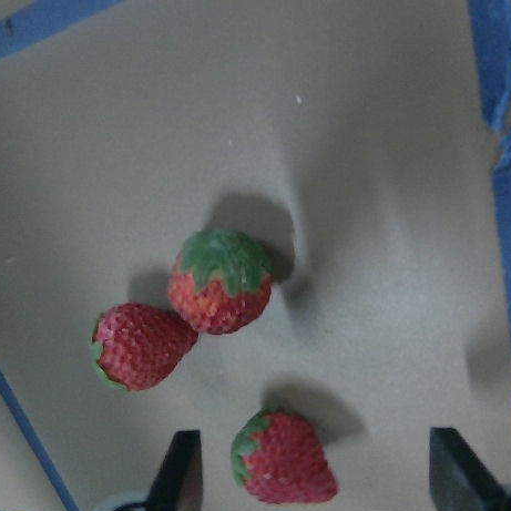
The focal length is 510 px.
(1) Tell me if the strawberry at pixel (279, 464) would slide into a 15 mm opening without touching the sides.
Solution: no
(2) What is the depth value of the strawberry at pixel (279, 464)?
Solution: roughly 180 mm
